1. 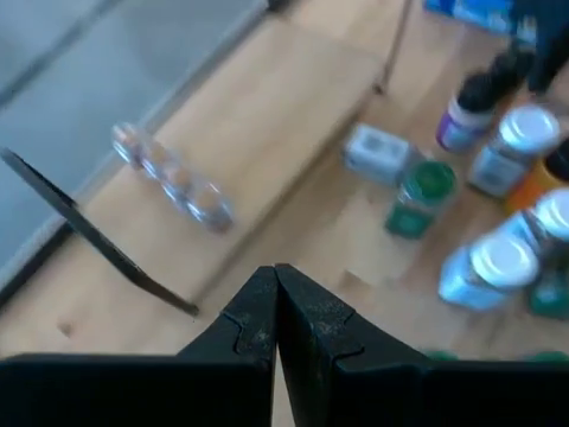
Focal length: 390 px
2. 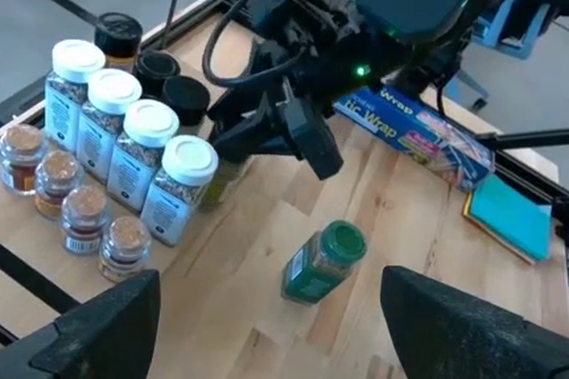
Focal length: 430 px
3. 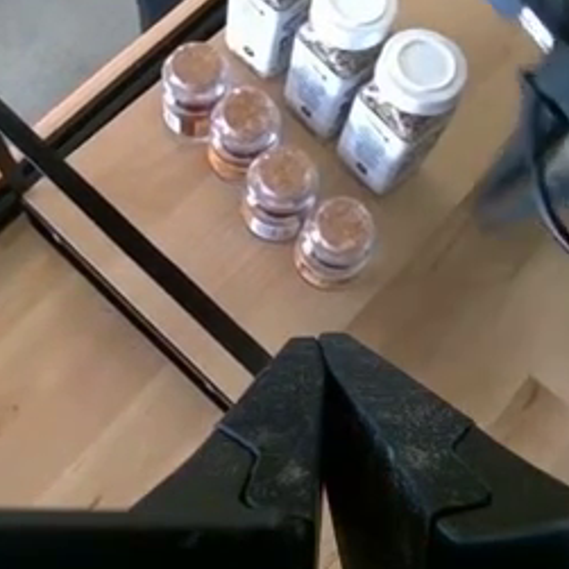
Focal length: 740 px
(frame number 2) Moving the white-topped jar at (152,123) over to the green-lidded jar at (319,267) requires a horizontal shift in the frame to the right.
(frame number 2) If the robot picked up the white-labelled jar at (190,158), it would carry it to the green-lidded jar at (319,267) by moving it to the right in the frame.
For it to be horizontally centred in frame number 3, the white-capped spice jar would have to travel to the left.
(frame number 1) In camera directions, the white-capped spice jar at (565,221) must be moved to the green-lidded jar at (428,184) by 0.10 meters left, 0.03 meters up and 0.03 meters forward.
